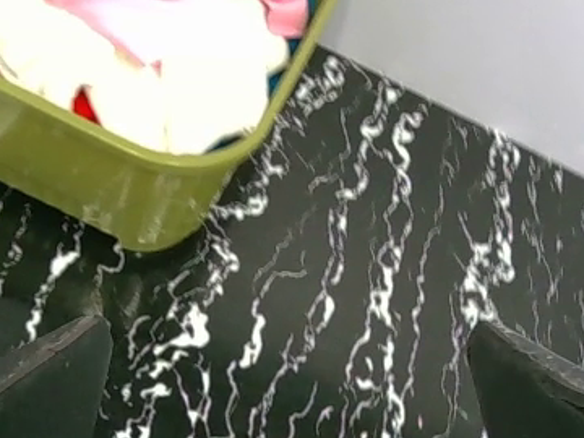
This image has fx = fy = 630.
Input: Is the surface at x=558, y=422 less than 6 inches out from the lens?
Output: yes
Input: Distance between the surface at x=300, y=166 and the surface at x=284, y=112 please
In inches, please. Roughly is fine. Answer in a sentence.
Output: distance from the surface at x=300, y=166 to the surface at x=284, y=112 is roughly 3 inches
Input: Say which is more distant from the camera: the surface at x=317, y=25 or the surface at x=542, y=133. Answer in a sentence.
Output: Measured from the camera, the farther of the surface at x=317, y=25 and the surface at x=542, y=133 is the surface at x=542, y=133.
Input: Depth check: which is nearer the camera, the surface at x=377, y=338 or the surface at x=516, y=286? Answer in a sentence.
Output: In the depth comparison of the surface at x=377, y=338 and the surface at x=516, y=286, the closer one is the surface at x=377, y=338.
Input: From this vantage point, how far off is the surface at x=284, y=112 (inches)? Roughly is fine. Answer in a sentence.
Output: Measured from the camera, the surface at x=284, y=112 is 28 inches away.
